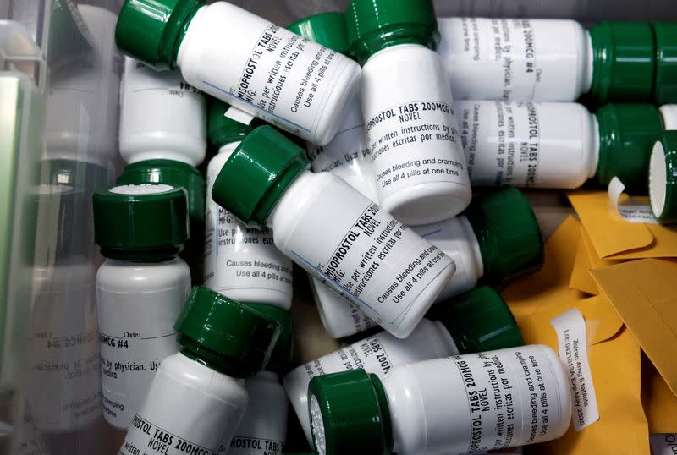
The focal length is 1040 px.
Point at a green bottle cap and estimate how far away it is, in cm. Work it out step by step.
Pixel: (226, 333)
Edges: (181, 312), (270, 354)
Span in pixels = √((270 − 181)² + (354 − 312)²) = 98 px
True span ≈ 2.8 cm
Depth = focal length × true span / span in pixels = 1040 × 2.8 / 98 = 29.7 cm
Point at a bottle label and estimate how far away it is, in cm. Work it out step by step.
Pixel: (364, 253)
Edges: (303, 212), (420, 292)
Span in pixels = √((420 − 303)² + (292 − 212)²) = 142 px
True span ≈ 4.2 cm
Depth = focal length × true span / span in pixels = 1040 × 4.2 / 142 = 30.8 cm
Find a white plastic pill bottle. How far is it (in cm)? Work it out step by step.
Pixel: (443, 403)
Edges: (310, 419), (569, 393)
Span in pixels = √((569 − 310)² + (419 − 393)²) = 260 px
True span ≈ 7.6 cm
Depth = focal length × true span / span in pixels = 1040 × 7.6 / 260 = 30.4 cm
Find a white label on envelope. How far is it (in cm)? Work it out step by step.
Pixel: (576, 366)
Edges: (566, 311), (586, 425)
Span in pixels = √((586 − 566)² + (425 − 311)²) = 116 px
True span ≈ 3.7 cm
Depth = focal length × true span / span in pixels = 1040 × 3.7 / 116 = 33.2 cm
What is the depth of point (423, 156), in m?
0.31
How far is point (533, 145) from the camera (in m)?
0.35
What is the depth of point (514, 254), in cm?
34.0
